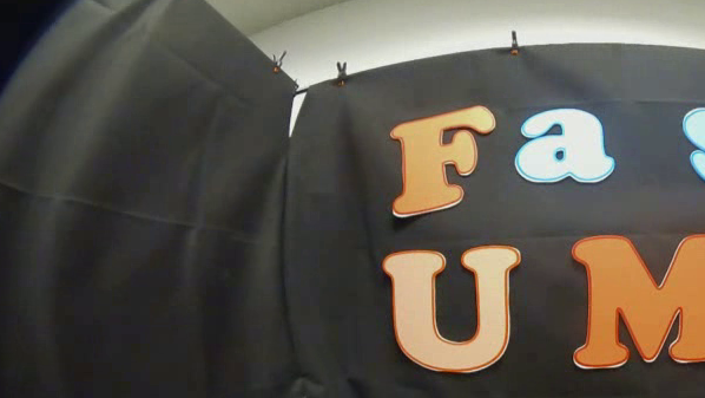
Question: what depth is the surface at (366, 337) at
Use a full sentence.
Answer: The z-distance from the camera to the surface at (366, 337) is 0.84 meters.

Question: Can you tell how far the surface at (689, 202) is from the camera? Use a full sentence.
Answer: The range from the camera to the surface at (689, 202) is 0.55 meters.

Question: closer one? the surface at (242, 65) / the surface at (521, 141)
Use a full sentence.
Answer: The nearer to the camera, of the surface at (242, 65) and the surface at (521, 141), is the surface at (521, 141).

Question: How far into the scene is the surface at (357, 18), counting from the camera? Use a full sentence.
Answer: The camera depth at the surface at (357, 18) is 2.14 meters.

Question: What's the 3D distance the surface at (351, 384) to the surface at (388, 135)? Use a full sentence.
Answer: distance from the surface at (351, 384) to the surface at (388, 135) is roughly 0.74 meters

